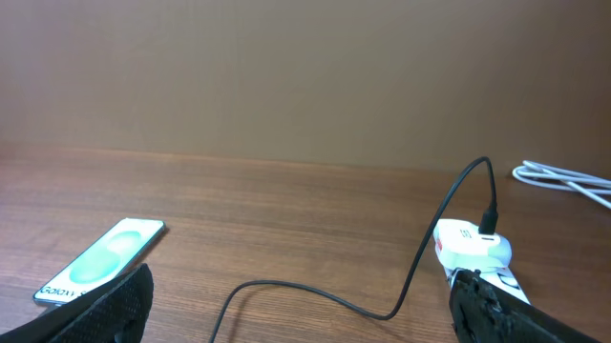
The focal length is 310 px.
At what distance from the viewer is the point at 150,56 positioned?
602 mm

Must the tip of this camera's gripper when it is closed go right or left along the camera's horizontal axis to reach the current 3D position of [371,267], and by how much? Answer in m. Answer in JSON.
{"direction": "right", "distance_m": 0.083}

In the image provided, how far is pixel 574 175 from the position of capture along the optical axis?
0.555 m

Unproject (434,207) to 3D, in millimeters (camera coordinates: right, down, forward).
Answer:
(210, 58, 490)

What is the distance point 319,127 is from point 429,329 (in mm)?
410

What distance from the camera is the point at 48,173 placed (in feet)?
1.923

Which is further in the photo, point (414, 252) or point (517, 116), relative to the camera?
point (517, 116)

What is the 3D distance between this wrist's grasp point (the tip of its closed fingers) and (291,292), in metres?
0.255

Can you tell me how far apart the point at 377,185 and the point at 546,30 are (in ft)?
1.199

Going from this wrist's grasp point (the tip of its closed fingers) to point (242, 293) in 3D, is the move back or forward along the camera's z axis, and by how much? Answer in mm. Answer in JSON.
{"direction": "forward", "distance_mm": 234}

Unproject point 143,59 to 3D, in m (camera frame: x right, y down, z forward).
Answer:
(-0.313, -0.219, 0.606)

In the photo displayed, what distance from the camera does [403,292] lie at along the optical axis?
324 mm

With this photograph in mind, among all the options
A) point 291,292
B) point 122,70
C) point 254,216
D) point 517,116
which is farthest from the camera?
point 122,70

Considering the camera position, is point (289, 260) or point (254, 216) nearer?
point (289, 260)

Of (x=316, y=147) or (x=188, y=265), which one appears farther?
(x=316, y=147)

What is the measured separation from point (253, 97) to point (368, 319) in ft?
1.483

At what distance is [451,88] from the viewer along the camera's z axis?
550 millimetres

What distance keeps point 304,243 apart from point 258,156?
300mm

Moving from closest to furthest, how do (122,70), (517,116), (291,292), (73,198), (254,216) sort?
(291,292) → (254,216) → (73,198) → (517,116) → (122,70)

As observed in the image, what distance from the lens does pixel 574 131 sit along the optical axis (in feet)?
1.808

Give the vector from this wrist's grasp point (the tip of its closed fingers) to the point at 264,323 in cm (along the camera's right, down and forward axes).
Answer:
(-3.6, 11.2, 20.1)

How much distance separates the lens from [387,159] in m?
0.625

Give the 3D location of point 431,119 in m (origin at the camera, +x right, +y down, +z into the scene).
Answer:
(0.243, -0.096, 0.578)

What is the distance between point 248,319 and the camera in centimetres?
29.9

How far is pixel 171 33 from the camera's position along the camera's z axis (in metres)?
0.578

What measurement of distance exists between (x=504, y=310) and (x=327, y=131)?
557mm

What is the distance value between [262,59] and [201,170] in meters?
0.242
